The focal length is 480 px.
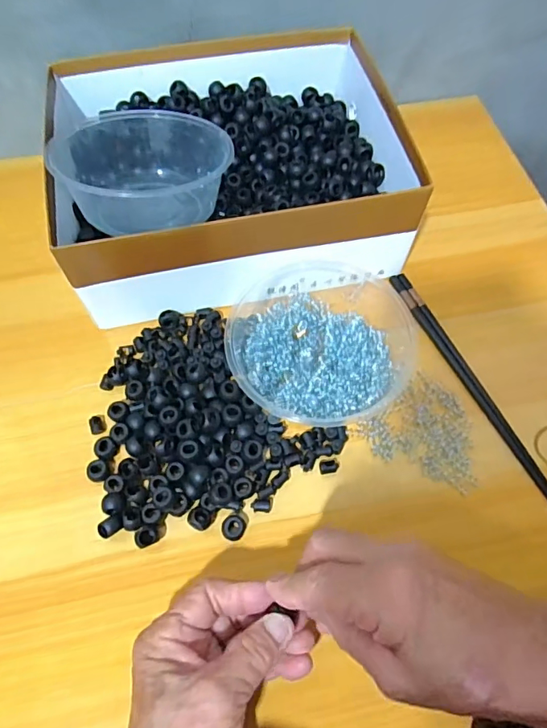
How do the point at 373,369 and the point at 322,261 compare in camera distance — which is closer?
the point at 373,369

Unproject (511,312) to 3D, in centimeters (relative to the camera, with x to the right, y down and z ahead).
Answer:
(22.0, -4.7, 44.9)

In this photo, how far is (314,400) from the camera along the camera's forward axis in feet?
1.230

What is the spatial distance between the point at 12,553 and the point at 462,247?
48.5 centimetres

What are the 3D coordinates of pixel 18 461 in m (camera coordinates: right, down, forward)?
(-0.205, 0.079, 0.389)

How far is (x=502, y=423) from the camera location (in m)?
0.397

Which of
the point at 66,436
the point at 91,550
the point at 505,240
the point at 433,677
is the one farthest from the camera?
the point at 505,240

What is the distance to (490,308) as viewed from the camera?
0.453m

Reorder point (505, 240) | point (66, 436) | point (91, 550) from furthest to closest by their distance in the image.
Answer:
point (505, 240)
point (66, 436)
point (91, 550)

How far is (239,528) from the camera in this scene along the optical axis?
0.355m

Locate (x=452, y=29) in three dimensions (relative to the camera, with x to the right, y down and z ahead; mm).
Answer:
(194, -363, 525)

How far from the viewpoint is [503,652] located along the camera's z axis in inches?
8.61

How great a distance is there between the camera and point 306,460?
0.379 m

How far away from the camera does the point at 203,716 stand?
0.780 ft

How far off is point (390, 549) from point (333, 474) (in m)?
0.134

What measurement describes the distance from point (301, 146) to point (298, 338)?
21.0 centimetres

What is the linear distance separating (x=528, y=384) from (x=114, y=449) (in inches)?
13.79

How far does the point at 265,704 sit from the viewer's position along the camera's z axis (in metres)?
0.314

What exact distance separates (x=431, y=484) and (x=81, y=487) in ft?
0.903

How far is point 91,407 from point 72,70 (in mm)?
310

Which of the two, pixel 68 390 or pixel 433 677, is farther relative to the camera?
pixel 68 390

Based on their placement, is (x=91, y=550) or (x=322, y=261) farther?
(x=322, y=261)

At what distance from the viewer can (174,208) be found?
42.9cm
